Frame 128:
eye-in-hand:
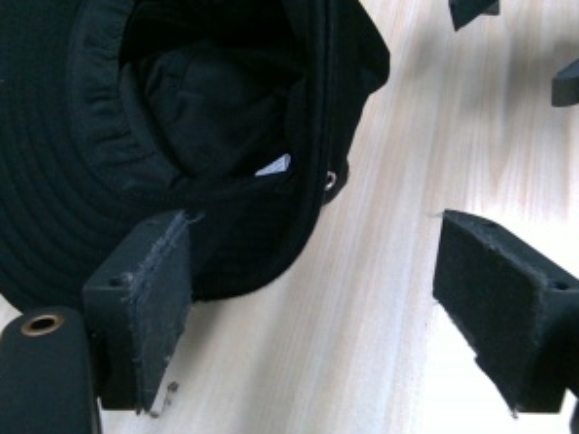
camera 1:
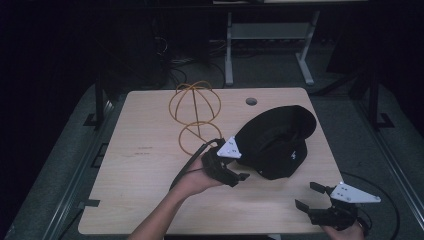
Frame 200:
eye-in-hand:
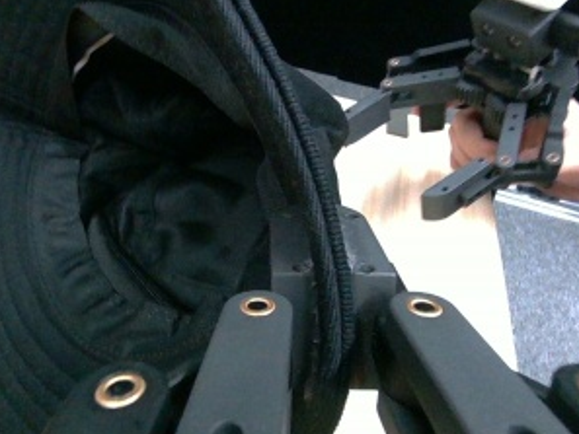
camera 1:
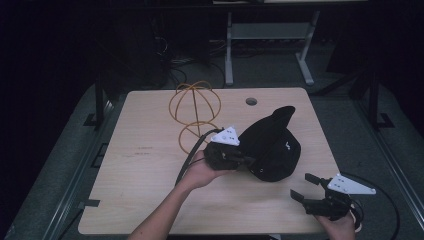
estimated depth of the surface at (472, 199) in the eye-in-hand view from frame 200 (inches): 9.1
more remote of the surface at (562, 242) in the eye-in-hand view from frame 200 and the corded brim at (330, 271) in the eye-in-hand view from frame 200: surface at (562, 242) in the eye-in-hand view from frame 200
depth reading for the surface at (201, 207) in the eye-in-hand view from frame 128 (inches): 8.5
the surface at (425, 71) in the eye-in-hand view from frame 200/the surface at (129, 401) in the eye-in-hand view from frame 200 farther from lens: surface at (425, 71) in the eye-in-hand view from frame 200
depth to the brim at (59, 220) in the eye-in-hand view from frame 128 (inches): 8.3
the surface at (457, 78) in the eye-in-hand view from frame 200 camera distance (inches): 10.8
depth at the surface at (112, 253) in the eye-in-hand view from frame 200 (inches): 9.1
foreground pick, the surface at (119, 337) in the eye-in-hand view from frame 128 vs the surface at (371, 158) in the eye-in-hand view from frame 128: surface at (119, 337) in the eye-in-hand view from frame 128
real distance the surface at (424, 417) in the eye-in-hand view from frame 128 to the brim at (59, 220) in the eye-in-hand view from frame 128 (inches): 7.8
